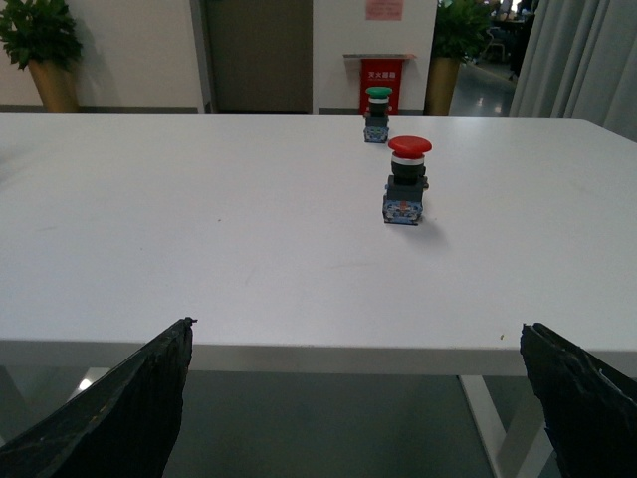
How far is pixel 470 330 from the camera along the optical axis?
254mm

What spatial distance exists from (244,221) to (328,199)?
0.09m

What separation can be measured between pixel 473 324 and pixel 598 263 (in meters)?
0.15

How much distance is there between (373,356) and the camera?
0.24 metres

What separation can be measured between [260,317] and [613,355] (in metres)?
0.22

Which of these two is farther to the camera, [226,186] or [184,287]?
[226,186]

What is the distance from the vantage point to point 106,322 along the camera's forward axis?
26.1 centimetres

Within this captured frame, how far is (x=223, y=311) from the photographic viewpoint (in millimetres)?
269

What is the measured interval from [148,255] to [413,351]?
0.738 ft

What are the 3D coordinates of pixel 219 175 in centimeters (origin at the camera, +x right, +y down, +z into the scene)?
(-12.1, -8.3, 48.3)

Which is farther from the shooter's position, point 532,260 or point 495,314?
point 532,260

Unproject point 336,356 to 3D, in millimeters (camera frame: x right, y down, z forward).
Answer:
(11, 69, 244)

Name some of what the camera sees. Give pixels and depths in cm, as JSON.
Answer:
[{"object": "red button", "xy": [408, 179], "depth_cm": 34.6}, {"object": "green button", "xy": [378, 102], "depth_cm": 56.5}]

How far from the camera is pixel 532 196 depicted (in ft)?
1.41

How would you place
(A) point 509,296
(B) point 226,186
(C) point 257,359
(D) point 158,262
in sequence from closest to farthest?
(C) point 257,359, (A) point 509,296, (D) point 158,262, (B) point 226,186

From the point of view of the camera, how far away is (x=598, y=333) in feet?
0.83

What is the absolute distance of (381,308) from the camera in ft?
0.89

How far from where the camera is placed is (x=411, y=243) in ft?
1.12
